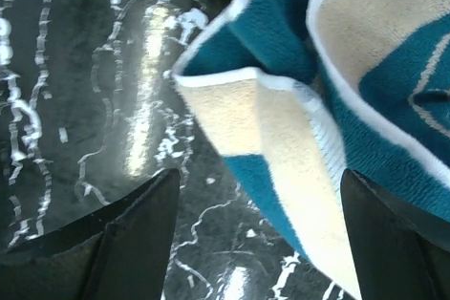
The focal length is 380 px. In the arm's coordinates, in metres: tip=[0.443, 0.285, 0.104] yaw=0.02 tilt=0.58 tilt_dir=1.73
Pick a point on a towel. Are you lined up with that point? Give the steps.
Towel: at (388, 47)
Where the gripper would land: (269, 136)
Offset right in the image ≈ 0.060 m
Offset up in the image ≈ 0.045 m
Image right, in the arm's axes = (cos(yaw), sin(yaw)) = (cos(0.02), sin(0.02)) = (1.000, 0.020)
Image up, in the arm's axes = (-sin(yaw), cos(yaw)) = (-0.020, 1.000)
Move = offset right · image right + offset up · image up = 0.060 · (1.000, 0.020) + 0.045 · (-0.020, 1.000) = (0.059, 0.046) m
New position = tip + move = (0.443, 0.285) + (0.059, 0.046) = (0.502, 0.331) m
Length of the move = √(0.059² + 0.046²) = 0.075 m
Lined up (within 0.02 m)? 0.075 ≥ 0.02, so no
